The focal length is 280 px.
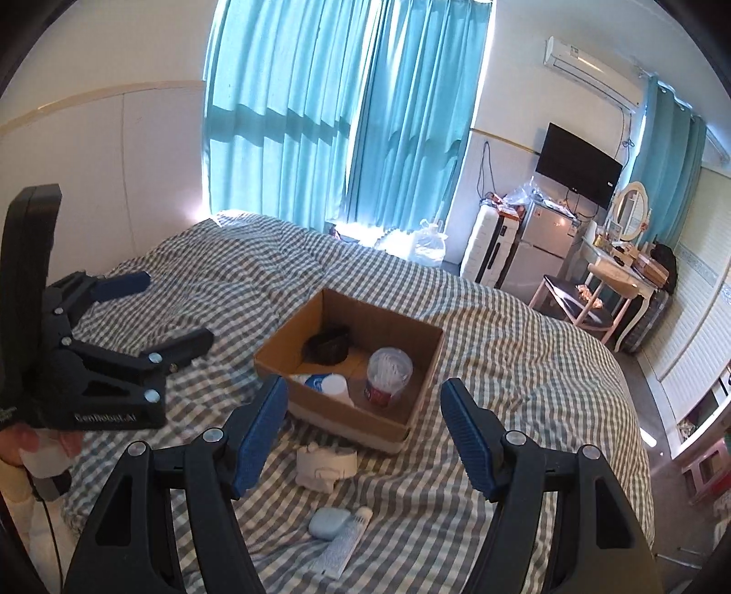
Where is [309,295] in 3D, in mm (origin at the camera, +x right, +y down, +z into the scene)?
(-122, -25, 603)

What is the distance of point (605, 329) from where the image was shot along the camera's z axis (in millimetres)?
1196

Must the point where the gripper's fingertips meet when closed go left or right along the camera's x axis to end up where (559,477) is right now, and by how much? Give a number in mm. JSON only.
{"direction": "right", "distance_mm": 56}

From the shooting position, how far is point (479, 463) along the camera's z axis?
2.84 inches

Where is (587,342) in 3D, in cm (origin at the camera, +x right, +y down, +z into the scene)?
(61.7, 10.0, 60.1)

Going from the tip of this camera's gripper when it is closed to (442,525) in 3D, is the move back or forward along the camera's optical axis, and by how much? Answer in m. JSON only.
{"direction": "forward", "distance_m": 0.107}

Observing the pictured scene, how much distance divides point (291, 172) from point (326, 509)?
5.404 feet

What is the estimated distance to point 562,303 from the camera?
131.7 centimetres

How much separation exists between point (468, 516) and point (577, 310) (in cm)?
148.5

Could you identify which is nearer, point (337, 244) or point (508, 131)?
point (337, 244)

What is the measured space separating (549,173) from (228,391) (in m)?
2.329

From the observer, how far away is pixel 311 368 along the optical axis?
0.471 m

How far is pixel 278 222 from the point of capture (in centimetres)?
86.9

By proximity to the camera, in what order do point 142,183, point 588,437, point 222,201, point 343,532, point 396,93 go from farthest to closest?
point 396,93 → point 222,201 → point 142,183 → point 588,437 → point 343,532

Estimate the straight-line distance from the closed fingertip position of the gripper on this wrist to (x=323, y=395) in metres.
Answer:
0.203

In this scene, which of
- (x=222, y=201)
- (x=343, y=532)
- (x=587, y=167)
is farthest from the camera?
(x=587, y=167)

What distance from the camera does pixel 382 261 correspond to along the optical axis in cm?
75.1

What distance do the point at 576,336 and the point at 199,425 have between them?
860 millimetres

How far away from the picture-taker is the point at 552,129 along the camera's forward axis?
1.410m

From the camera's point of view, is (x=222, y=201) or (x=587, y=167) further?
(x=587, y=167)

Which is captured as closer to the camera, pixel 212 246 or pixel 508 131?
pixel 212 246

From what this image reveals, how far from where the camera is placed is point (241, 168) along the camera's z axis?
111.9 centimetres

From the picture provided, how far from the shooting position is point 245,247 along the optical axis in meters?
0.625

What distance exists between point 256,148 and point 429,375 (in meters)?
1.286

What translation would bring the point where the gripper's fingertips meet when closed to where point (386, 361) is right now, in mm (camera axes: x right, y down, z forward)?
(29, 39, 261)

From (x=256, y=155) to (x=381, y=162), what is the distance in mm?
1330

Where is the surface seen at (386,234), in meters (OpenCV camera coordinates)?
(0.168, -0.575, 2.174)
